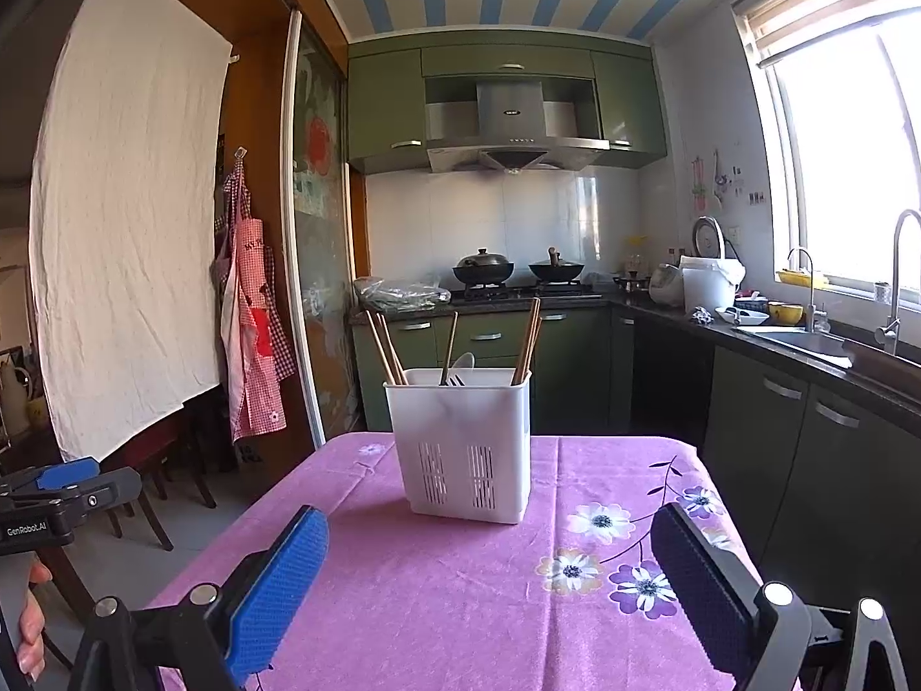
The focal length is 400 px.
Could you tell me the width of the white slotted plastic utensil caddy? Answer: 139 mm
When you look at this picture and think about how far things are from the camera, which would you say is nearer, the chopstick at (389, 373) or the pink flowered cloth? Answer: the pink flowered cloth
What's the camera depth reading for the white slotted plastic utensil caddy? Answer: 387 mm
